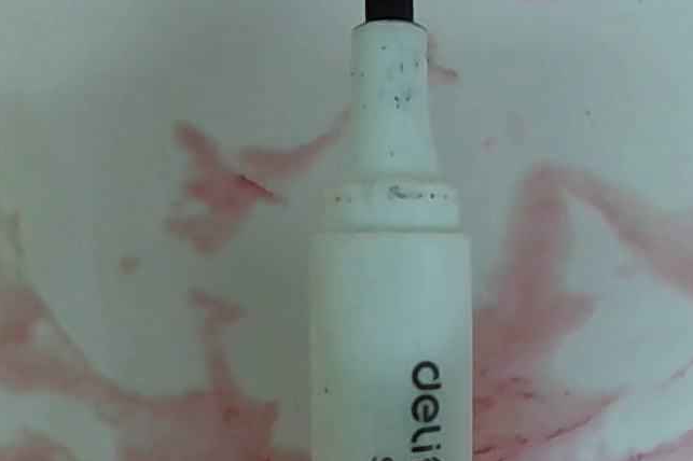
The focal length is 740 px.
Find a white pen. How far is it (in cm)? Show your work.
Location: (390, 251)
Endpoints: (312, 365), (471, 365)
Apparent span = 471 - 312 = 159 px
True span: about 1.4 cm
Distance from the camera = focal length * true span / apparent span = 740 * 1.4 / 159 = 6.5 cm
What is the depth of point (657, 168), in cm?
11.6
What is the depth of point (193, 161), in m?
0.115
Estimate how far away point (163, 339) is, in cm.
11.6
